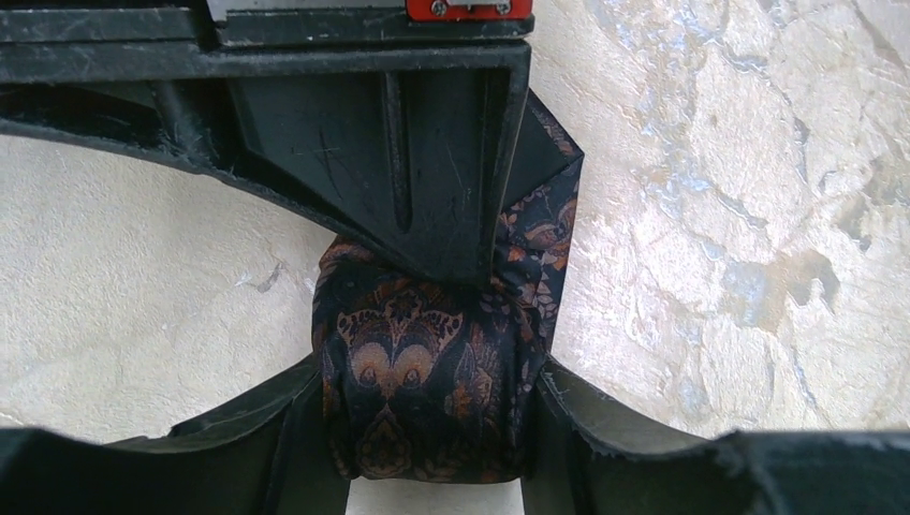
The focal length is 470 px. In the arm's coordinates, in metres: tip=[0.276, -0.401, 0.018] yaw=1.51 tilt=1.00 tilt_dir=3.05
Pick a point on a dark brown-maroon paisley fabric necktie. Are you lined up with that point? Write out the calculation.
Dark brown-maroon paisley fabric necktie: at (430, 349)
Going straight down, the gripper lands at: (438, 335)
Offset right in the picture ≈ -0.003 m
Offset up in the picture ≈ -0.003 m
Picture right, in the arm's axes = (cos(yaw), sin(yaw)) = (cos(1.51), sin(1.51)) = (0.061, 0.998)
Picture up, in the arm's axes = (-sin(yaw), cos(yaw)) = (-0.998, 0.061)
Move = offset right · picture right + offset up · picture up = -0.003 · (0.061, 0.998) + (-0.003) · (-0.998, 0.061) = (0.003, -0.003) m
Target = tip + move = (0.276, -0.401) + (0.003, -0.003) = (0.279, -0.404) m
Length of the move = √(0.003² + (-0.003)²) = 0.004 m
Lined up (within 0.02 m)? 0.004 < 0.02, so yes
